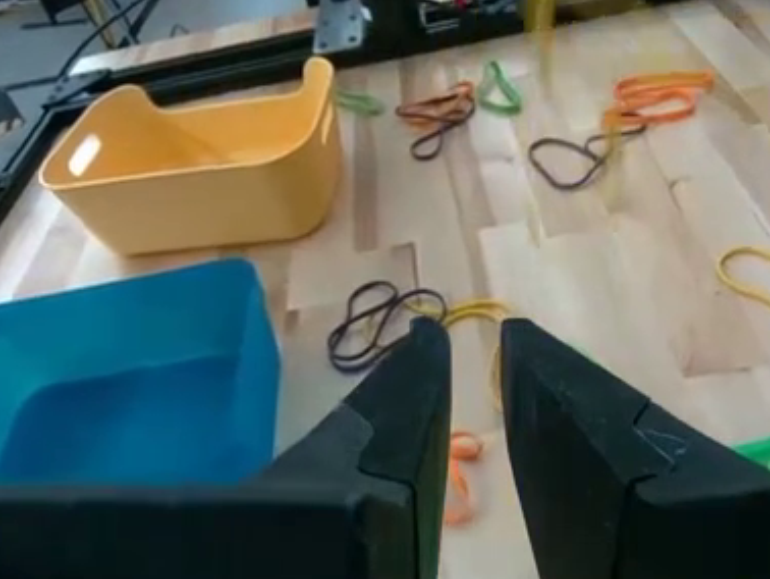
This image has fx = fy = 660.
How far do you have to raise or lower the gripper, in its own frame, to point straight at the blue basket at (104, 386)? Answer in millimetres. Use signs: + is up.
-172
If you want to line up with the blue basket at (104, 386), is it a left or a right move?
left
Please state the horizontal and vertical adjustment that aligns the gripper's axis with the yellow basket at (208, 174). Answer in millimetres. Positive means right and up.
(-144, -56)
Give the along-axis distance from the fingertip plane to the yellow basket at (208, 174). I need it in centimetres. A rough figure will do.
32
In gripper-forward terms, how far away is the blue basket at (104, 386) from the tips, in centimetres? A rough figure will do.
25
